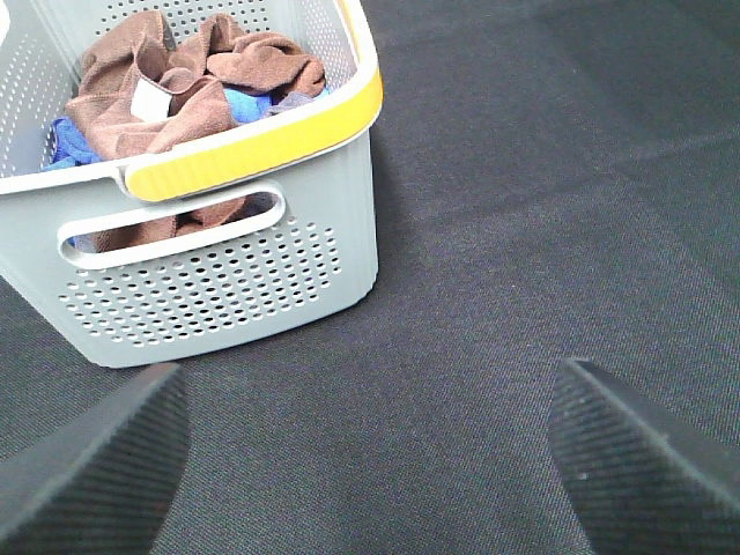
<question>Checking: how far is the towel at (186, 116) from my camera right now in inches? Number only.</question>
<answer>15.3</answer>
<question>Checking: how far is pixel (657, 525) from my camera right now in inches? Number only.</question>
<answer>3.2</answer>
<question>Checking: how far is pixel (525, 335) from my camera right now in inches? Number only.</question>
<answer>16.3</answer>
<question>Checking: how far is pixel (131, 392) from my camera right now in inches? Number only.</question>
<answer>4.0</answer>
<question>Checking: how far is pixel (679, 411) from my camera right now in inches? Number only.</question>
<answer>14.5</answer>
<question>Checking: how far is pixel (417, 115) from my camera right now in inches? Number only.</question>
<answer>23.3</answer>
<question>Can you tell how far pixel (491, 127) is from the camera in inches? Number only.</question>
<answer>22.3</answer>
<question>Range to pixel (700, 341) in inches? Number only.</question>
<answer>15.6</answer>
